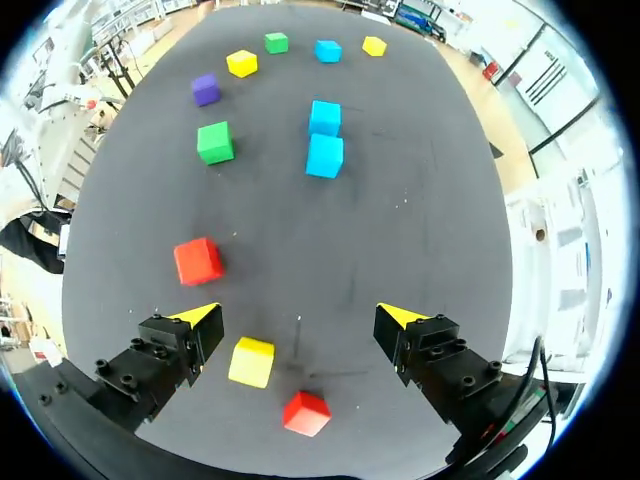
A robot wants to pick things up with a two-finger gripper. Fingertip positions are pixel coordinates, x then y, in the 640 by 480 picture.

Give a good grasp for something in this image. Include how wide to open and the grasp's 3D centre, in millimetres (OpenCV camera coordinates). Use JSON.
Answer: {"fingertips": [[296, 156], [348, 166]], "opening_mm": 53, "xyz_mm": [16, -71, 201]}

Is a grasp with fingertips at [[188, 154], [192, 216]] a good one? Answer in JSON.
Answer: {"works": false, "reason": "misses"}

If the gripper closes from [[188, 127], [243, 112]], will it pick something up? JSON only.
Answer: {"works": false, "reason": "misses"}

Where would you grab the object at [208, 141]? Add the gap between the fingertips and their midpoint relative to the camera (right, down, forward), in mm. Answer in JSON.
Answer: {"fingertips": [[195, 155], [243, 143]], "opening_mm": 53, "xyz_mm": [-91, -87, 193]}

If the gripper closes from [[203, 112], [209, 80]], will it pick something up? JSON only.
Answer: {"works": true}

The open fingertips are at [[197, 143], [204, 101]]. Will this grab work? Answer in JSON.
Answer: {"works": false, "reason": "finger_hits_object"}

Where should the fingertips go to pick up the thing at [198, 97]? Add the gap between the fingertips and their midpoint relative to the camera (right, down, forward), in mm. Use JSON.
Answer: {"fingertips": [[189, 100], [227, 88]], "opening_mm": 53, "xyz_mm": [-129, -183, 211]}

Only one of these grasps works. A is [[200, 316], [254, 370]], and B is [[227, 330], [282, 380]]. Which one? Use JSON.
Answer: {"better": "B", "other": "finger_hits_object"}

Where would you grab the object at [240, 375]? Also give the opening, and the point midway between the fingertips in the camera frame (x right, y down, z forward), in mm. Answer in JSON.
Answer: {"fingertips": [[225, 348], [283, 365]], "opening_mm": 52, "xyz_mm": [-45, 107, 154]}

